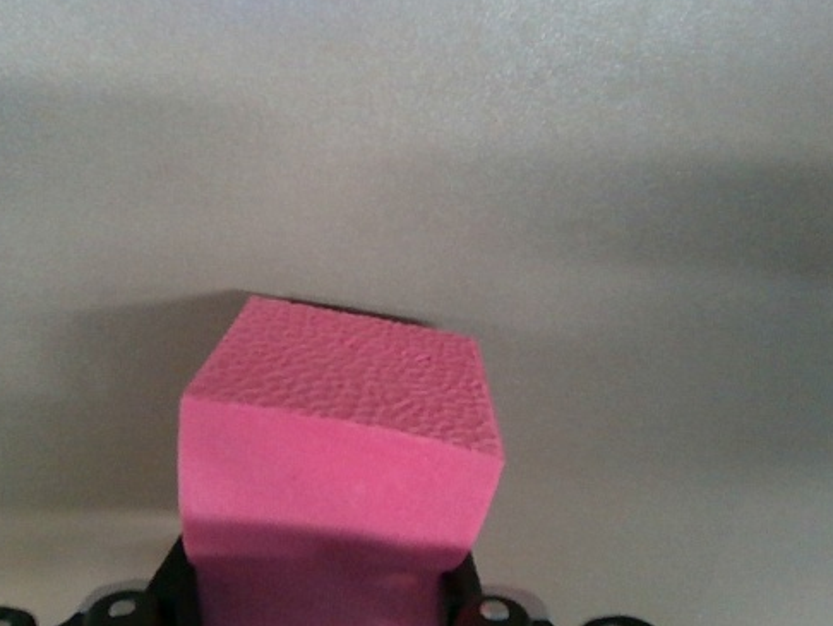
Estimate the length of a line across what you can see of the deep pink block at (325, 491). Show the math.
Physical size: about 5.7 cm
Edge pixels: (180, 464), (482, 520)
Size in pixels = sqrt((482 - 180)^2 + (520 - 464)^2) = 307 px
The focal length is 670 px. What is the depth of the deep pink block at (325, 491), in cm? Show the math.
Distance = focal length * physical size / size in pixels = 670 * 5.7 / 307 = 12.4 cm
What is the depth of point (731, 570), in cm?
23.2
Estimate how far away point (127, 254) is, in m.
0.176
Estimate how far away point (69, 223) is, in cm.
17.1
